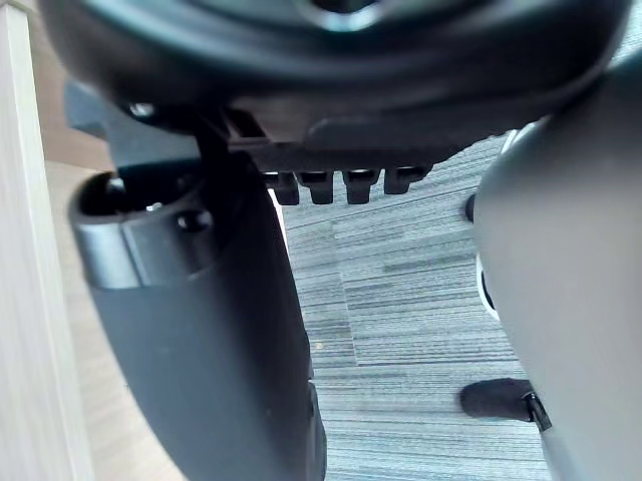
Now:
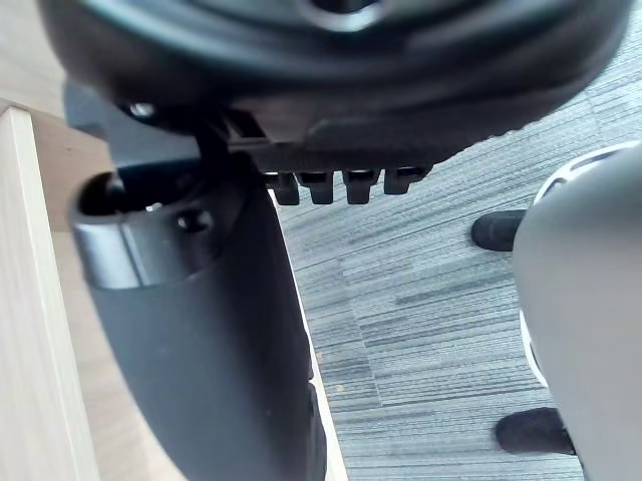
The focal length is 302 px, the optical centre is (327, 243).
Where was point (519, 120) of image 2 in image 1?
on the gripper
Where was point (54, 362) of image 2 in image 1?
[42, 273]
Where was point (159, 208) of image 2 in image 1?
on the gripper
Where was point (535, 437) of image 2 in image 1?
[496, 404]
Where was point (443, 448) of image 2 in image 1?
[410, 407]
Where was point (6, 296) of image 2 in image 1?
out of view
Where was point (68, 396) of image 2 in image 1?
[54, 309]
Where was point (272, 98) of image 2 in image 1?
on the gripper
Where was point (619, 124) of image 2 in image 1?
hidden
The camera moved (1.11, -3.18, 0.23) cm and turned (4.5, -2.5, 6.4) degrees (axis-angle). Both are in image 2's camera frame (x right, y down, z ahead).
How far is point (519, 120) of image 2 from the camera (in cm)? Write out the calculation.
In image 1: it moves with the camera, so can't triangulate
Estimated depth ~ 5.5 cm
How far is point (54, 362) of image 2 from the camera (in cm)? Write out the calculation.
In image 1: (42, 273)
Lens distortion: small
With the camera's turn undone = (42, 273) rotated by (-4.5, 2.5, -6.4) degrees = (68, 326)
Shift in y = 326 - 362 = -36 px
Pixels from centre = 326 - 243 = 83 px
Depth = (focal length * move down - pixels from centre * move ahead) / shift = (302 * (-3.18) - 83 * 0.23) / (-36) = (-960.36 - 19.09) / (-36) = -979.45 / (-36) = 27.2 cm
